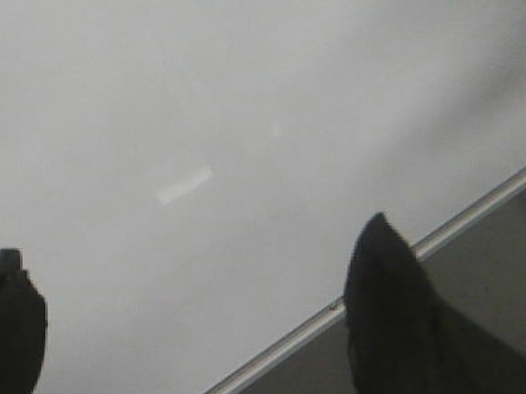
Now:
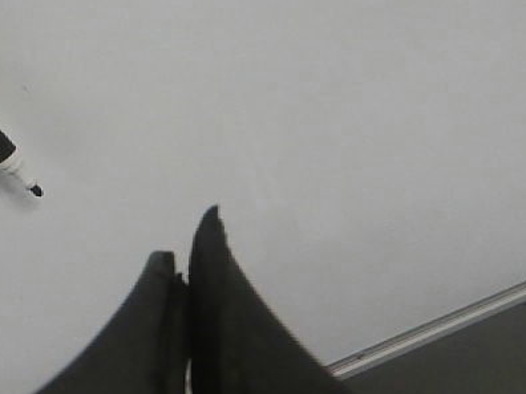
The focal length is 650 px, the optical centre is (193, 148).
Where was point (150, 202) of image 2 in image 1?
[63, 213]
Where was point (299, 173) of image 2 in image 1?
[233, 140]
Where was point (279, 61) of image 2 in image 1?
[188, 16]
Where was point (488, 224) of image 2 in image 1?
[445, 146]
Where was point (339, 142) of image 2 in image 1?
[274, 95]
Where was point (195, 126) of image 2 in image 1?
[100, 115]
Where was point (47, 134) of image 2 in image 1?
out of view
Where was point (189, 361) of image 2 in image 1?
on the gripper
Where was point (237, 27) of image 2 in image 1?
out of view
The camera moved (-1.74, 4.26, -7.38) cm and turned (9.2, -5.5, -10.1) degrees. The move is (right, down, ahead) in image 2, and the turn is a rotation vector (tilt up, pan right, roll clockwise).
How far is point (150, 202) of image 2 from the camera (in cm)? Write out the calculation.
In image 1: (63, 213)
Lens distortion: small
Corrected for the turn = (63, 213) rotated by (-9.2, 5.5, 10.1) degrees = (105, 300)
Parallax in y = 300 - 202 = 98 px
Pixels from centre = 300 - 148 = 152 px
Depth = (focal length * move down - pixels from centre * move ahead) / parallax = (650 * 4.26 - 152 * (-7.38)) / 98 = (2769 - (-1121.76)) / 98 = 3890.76 / 98 = 39.7 cm
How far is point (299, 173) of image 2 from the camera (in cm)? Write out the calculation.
In image 1: (233, 140)
Lens distortion: small
Corrected for the turn = (233, 140) rotated by (-9.2, 5.5, 10.1) degrees = (288, 258)
Parallax in y = 258 - 173 = 85 px
Pixels from centre = 258 - 148 = 110 px
Depth = (focal length * move down - pixels from centre * move ahead) / parallax = (650 * 4.26 - 110 * (-7.38)) / 85 = (2769 - (-811.8)) / 85 = 3580.8 / 85 = 42.1 cm
